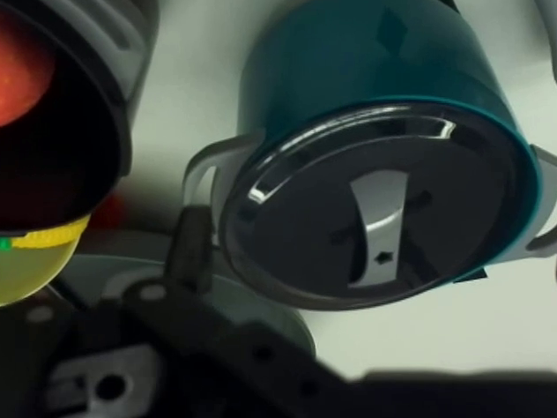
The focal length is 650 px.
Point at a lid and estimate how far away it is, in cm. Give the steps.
Position in the image: (385, 202)
Edges: (224, 248), (531, 158)
Size in the image = sqrt((531 - 224)**2 + (248 - 158)**2) = 320 px
True size ~ 11.2 cm
Distance from the camera = focal length * true size / size in the image = 650 * 11.2 / 320 = 22.7 cm
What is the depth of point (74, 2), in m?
0.17
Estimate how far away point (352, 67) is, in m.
0.21
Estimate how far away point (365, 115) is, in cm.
20.0
